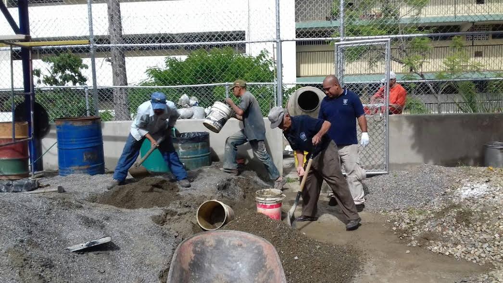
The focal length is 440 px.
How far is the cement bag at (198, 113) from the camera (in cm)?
909.4
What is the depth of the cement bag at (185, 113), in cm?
900.0
